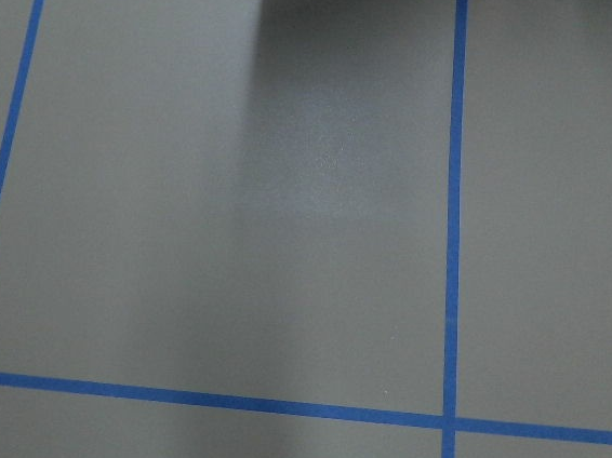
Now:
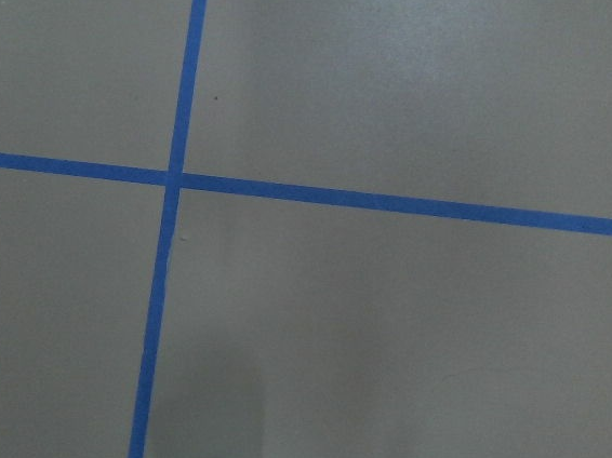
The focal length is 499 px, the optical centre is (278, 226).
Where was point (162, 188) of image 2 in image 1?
out of view
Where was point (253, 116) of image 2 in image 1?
[21, 321]
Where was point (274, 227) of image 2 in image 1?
[32, 412]
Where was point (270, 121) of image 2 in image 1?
[34, 325]
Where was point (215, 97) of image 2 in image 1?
out of view
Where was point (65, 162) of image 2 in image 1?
out of view
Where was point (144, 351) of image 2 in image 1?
out of view
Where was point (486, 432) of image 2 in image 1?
out of view
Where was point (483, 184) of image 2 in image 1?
[190, 373]
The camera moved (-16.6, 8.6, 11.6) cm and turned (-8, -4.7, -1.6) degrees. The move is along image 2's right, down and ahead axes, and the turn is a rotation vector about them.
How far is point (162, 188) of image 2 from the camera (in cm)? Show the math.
Same point in image 1: out of view, so can't triangulate
Estimated depth ≈ 32.9 cm
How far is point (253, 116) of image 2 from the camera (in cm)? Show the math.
Same point in image 1: (21, 321)
Lens distortion: small
Without the rotation = (21, 321) rotated by (8, 4.7, 1.6) degrees = (73, 242)
Parallax in x = 73 − 253 = -180 px
Pixels from centre = 73 − 278 = -205 px
Depth = (focal length × move right − pixels from centre × move ahead) ÷ parallax = (499 × (-16.6) − (-205) × 11.6) ÷ (-180) = (-8283.4 − (-2378)) ÷ (-180) = -5905.4 ÷ (-180) = 32.8 cm
